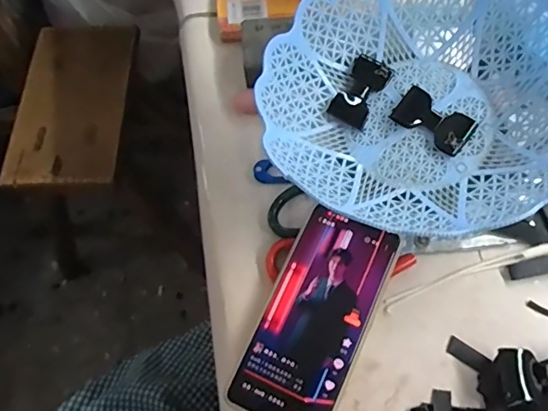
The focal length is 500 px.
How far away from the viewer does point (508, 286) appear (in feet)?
1.247

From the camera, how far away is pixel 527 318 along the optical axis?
0.369 meters

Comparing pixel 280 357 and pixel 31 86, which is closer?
pixel 280 357

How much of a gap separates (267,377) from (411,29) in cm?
31.5

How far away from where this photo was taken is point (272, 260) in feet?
1.277

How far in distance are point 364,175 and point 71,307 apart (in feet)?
2.921

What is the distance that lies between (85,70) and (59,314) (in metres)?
0.546

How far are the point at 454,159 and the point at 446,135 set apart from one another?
2.1 centimetres

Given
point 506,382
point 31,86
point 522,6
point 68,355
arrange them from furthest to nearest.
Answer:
1. point 68,355
2. point 31,86
3. point 522,6
4. point 506,382

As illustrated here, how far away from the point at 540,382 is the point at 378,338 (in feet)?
0.367

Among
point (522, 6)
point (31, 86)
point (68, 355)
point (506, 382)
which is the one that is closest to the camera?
point (506, 382)

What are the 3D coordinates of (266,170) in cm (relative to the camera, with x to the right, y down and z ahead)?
(-0.6, -3.1, 43.0)

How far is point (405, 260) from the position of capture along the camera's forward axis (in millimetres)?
388

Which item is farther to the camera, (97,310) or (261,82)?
(97,310)

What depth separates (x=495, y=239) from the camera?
0.390 meters

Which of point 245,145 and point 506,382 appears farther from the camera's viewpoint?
point 245,145

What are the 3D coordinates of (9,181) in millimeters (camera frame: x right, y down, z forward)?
(-378, -35, 744)

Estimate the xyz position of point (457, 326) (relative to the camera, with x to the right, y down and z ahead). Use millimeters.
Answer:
(140, 91, 371)

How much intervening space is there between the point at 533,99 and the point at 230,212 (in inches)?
10.53

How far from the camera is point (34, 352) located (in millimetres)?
1071

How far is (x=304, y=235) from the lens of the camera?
0.388 metres

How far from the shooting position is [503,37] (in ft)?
1.309

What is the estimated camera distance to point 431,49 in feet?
1.415
